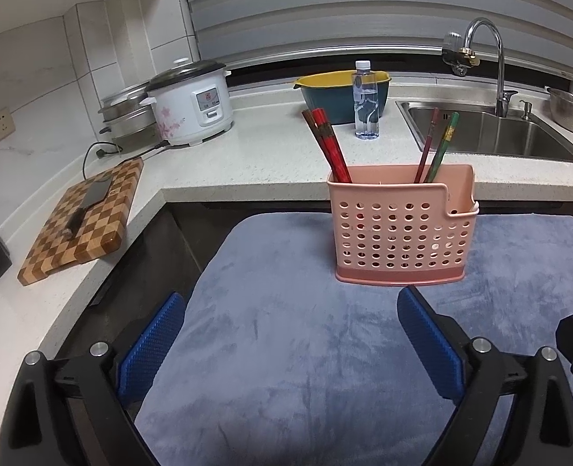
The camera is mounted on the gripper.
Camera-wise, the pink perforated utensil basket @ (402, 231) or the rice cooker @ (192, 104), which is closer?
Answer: The pink perforated utensil basket.
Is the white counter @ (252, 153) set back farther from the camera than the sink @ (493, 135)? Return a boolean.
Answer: False
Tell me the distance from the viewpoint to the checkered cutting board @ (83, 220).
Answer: Around 465 mm.
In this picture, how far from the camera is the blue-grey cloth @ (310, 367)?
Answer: Around 275 mm.
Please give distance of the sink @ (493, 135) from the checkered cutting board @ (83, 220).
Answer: Around 1221 mm.
